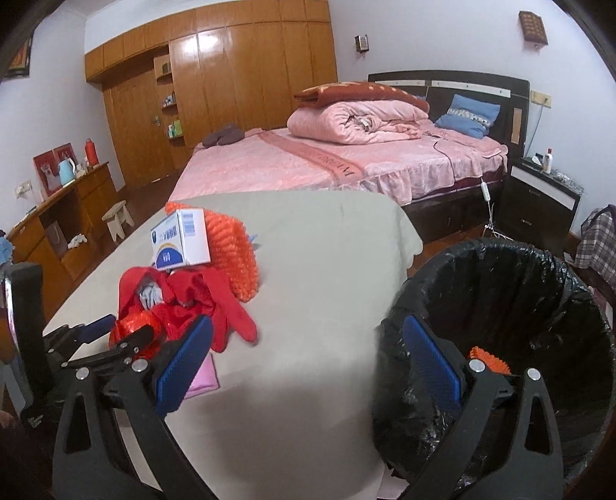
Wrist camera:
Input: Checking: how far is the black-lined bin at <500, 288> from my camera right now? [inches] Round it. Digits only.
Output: 10
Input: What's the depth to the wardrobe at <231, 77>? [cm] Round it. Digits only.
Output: 234
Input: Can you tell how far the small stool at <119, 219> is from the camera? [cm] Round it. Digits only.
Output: 160
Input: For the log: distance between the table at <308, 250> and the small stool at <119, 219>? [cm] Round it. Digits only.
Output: 216
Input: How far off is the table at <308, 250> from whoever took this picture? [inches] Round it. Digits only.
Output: 13
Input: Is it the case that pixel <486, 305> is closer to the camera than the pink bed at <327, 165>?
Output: Yep
